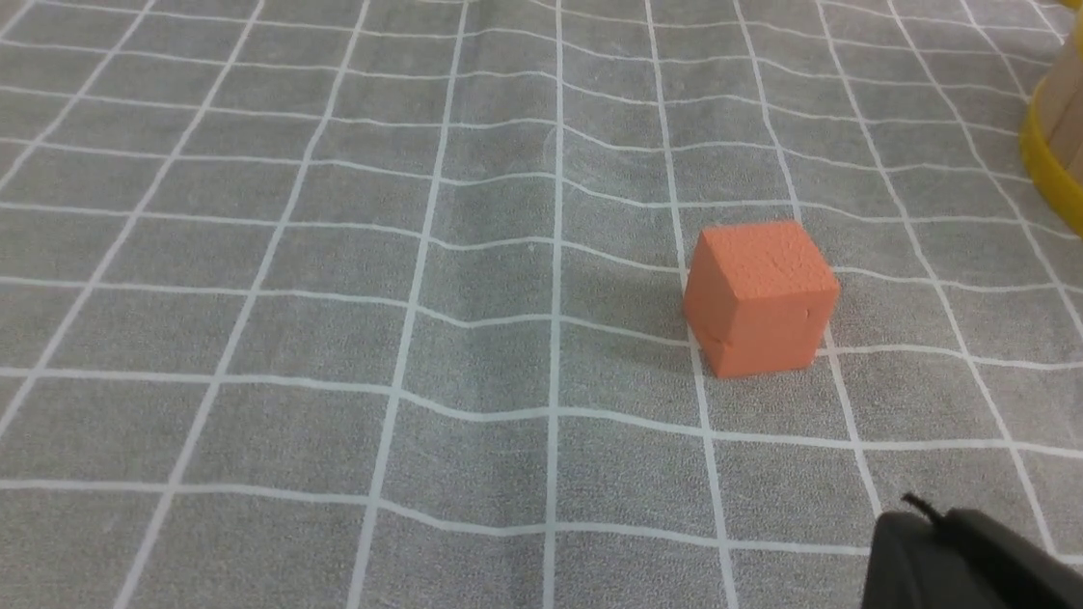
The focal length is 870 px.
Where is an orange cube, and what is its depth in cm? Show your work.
Location: (763, 297)
Endpoints: (682, 305), (839, 292)
Apparent size = sqrt((839 - 682)**2 + (305 - 292)**2) = 158 px
Real size ~ 5.3 cm
Distance from the camera = focal length * real size / apparent size = 870 * 5.3 / 158 = 29.2 cm
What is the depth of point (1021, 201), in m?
0.379
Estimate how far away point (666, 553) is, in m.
0.234
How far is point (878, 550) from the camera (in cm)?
11.1
